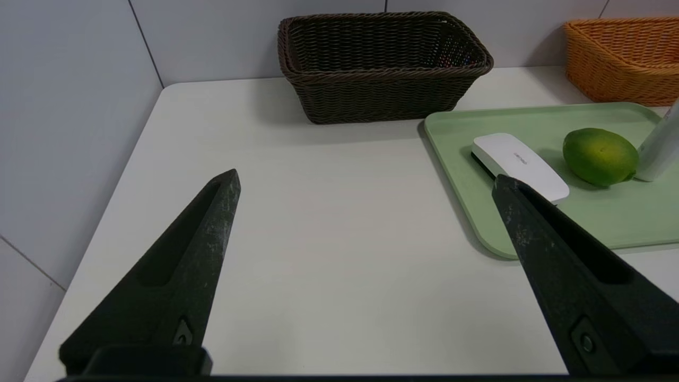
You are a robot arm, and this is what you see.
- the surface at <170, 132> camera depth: 51.6 centimetres
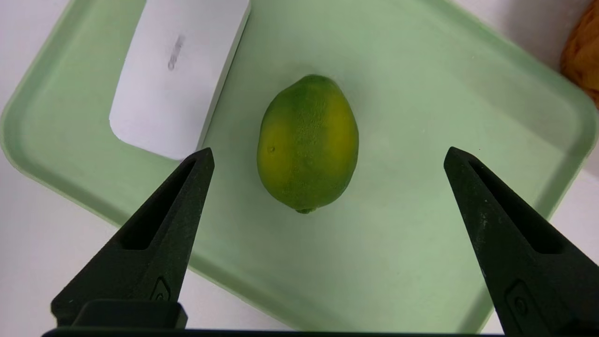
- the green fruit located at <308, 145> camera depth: 16.5 centimetres
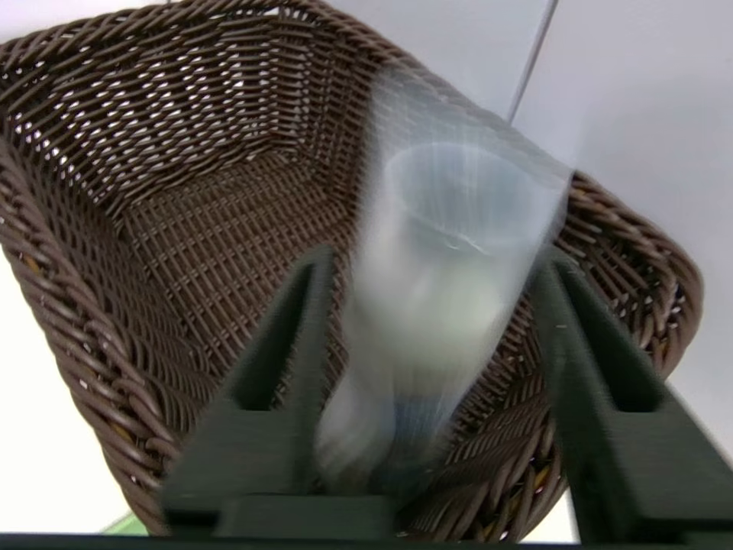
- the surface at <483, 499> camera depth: 12.8 centimetres
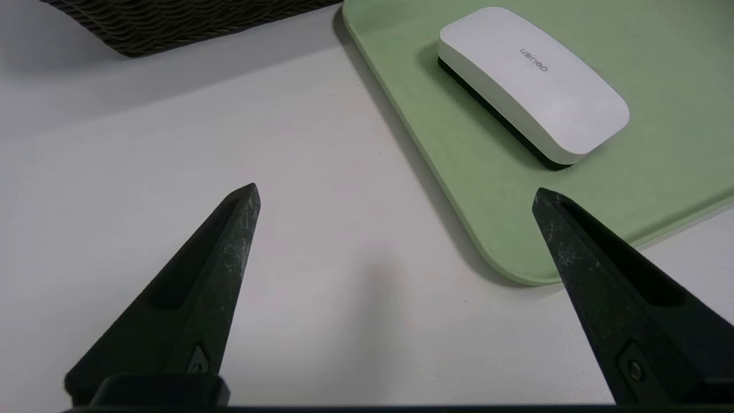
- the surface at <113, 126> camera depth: 25.2 centimetres
